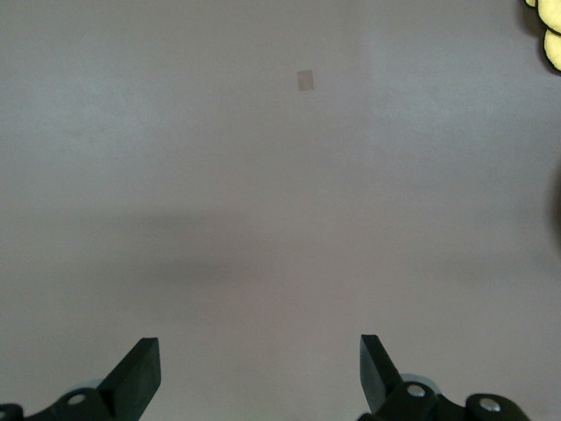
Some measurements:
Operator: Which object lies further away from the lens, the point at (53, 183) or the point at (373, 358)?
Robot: The point at (53, 183).
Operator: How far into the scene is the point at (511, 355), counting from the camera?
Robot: 58.7 cm.
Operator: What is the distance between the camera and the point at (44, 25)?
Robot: 52.4 cm.
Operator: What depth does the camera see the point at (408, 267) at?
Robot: 56.7 cm.
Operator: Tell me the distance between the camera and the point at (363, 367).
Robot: 14.1 cm.
